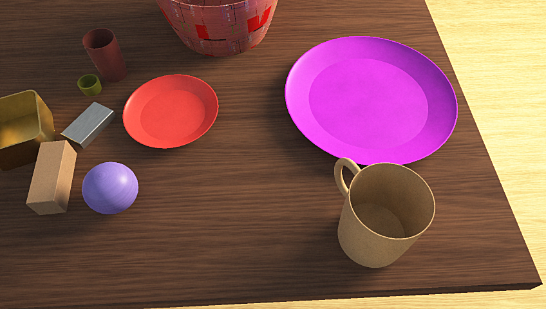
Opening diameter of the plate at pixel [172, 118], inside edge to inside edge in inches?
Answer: 5.5 inches.
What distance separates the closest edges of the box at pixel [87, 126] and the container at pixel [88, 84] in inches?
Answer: 1.0 inches.
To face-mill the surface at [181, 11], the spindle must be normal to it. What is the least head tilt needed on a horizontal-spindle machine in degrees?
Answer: 6 degrees.
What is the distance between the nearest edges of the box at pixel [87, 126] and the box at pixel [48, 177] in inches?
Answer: 0.4 inches.
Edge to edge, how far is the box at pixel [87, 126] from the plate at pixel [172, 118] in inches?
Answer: 0.7 inches.
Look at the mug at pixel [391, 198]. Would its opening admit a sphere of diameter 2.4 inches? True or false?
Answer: True.
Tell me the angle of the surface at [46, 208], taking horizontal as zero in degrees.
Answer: 90 degrees.
